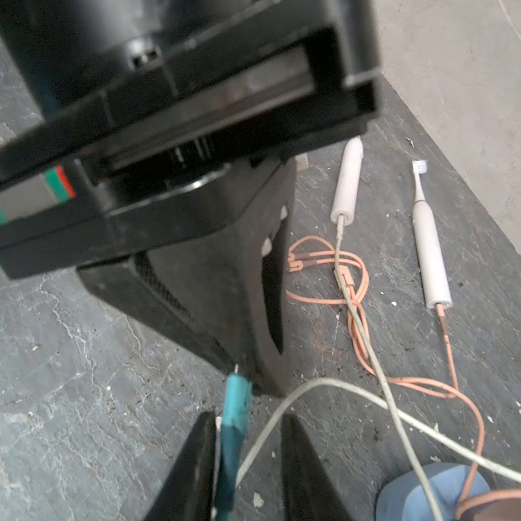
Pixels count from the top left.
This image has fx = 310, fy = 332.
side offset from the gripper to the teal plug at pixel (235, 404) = left 0.2 inches
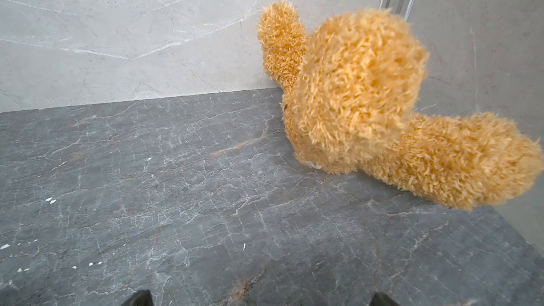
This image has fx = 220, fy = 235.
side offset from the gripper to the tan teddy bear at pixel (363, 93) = right 1.8 inches
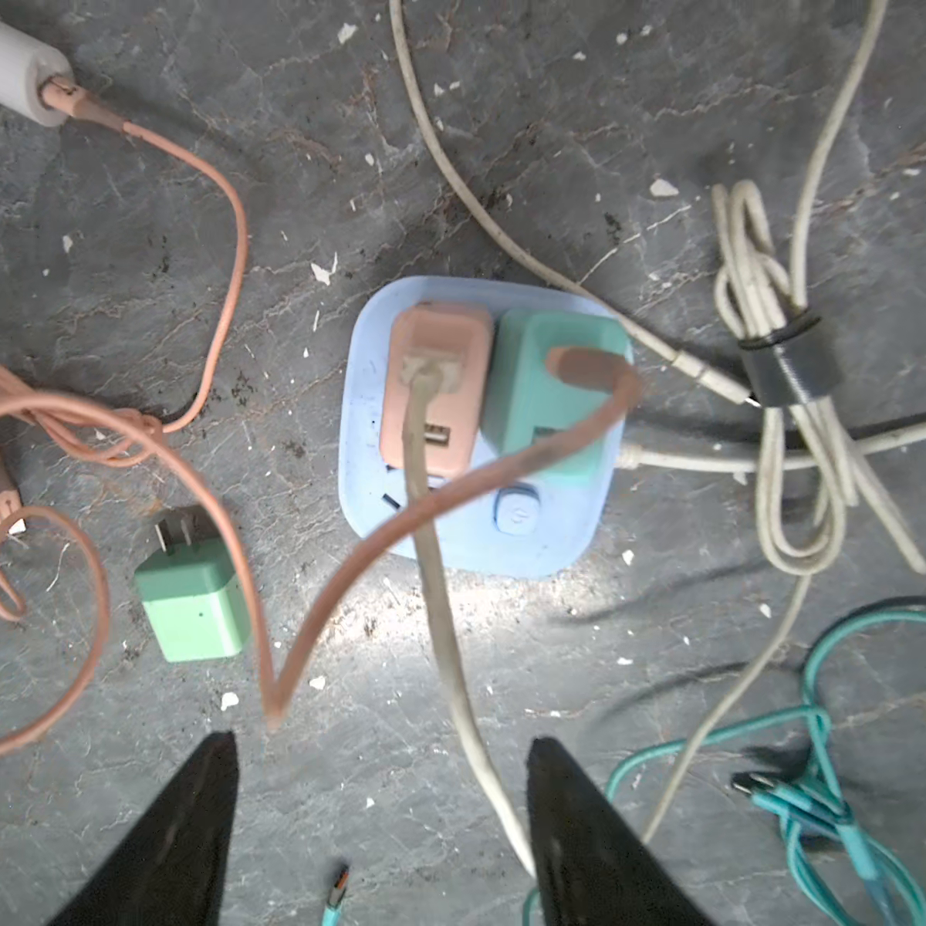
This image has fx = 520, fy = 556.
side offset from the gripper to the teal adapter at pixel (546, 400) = right 1.6 inches
